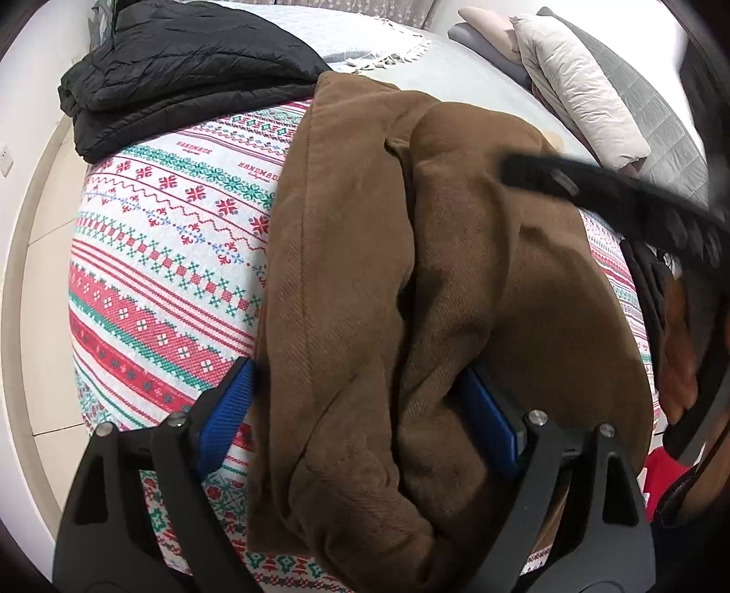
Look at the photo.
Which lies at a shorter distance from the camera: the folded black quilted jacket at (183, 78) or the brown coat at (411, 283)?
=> The brown coat sits closer.
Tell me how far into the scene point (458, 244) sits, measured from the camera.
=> Approximately 109 millimeters.
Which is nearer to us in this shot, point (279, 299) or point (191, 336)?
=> Point (279, 299).
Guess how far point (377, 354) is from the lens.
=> Looks like 104 millimeters.
